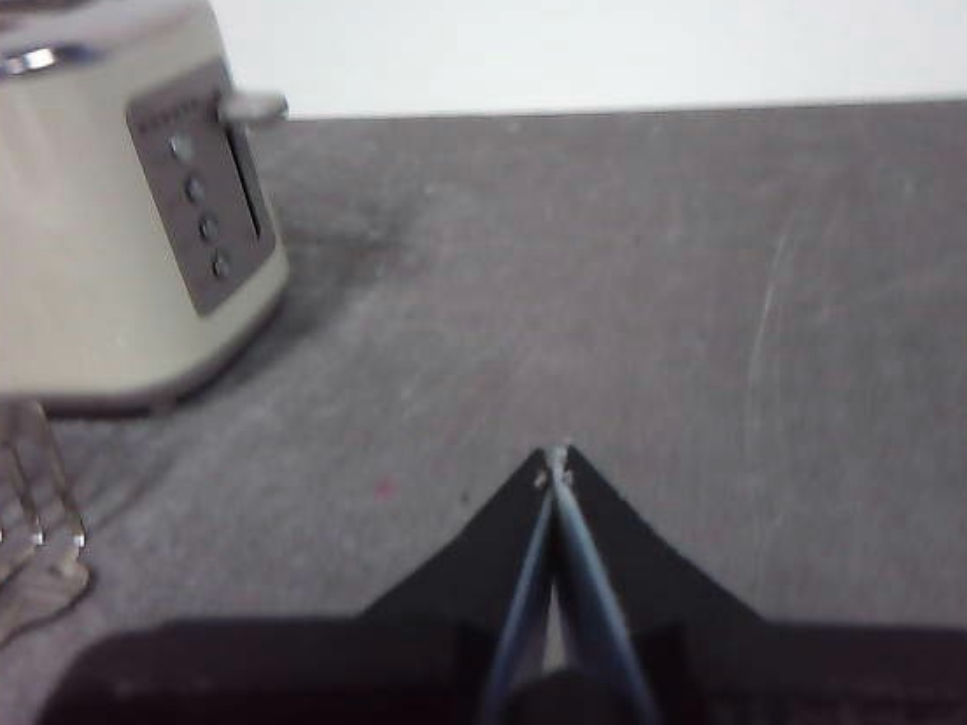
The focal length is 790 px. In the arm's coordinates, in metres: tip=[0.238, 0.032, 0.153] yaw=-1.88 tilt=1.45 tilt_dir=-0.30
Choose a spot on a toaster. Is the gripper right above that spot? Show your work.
Toaster: pixel (112, 188)
Going straight down, the gripper lands: below the image
Error right in the image ≈ -0.189 m
Error up in the image ≈ 0.225 m
Image right, in the arm's axes = (cos(yaw), sin(yaw)) = (cos(-1.88), sin(-1.88)) = (-0.304, -0.953)
Image up, in the arm's axes = (-sin(yaw), cos(yaw)) = (0.953, -0.304)
Move = error right * image right + error up * image up = -0.189 * (-0.304, -0.953) + 0.225 * (0.953, -0.304) = (0.272, 0.112) m
New position = tip + move = (0.238, 0.032) + (0.272, 0.112) = (0.510, 0.144) m
Length of the move = sqrt(0.272^2 + 0.112^2) = 0.294 m
Lined up (within 0.02 m)? 0.294 >= 0.02, so no
